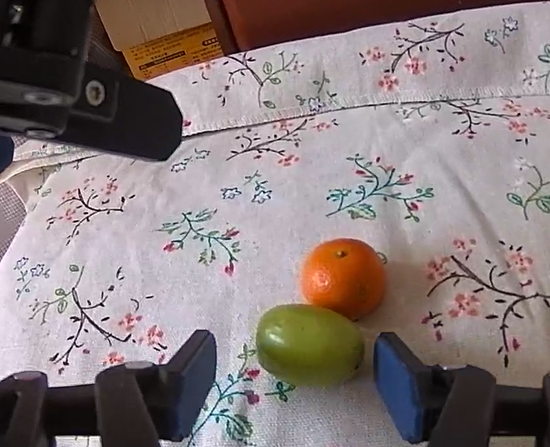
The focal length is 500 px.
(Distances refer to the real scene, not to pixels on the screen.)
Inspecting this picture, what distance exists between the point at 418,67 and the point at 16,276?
254 mm

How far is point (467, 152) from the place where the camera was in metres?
0.231

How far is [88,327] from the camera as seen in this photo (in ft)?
0.710

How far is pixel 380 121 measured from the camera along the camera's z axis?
0.889 feet

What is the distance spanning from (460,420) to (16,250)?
0.902ft

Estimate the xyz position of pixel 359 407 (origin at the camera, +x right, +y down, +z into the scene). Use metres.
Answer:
(0.028, 0.061, 0.159)

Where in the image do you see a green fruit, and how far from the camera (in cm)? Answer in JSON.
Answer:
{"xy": [310, 344], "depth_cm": 15.6}

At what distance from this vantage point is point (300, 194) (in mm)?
242

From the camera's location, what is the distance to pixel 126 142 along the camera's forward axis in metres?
0.106

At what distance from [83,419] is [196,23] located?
0.426m

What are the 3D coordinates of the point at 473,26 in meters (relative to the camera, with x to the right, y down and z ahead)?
(0.112, -0.112, 0.259)

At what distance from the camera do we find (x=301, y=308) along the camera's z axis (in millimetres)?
167

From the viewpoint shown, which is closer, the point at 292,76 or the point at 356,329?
the point at 356,329

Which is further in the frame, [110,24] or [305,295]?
[110,24]

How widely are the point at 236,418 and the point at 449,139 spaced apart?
0.167m

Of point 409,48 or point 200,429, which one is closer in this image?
point 200,429

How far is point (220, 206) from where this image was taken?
0.252m

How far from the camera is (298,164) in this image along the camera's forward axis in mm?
262
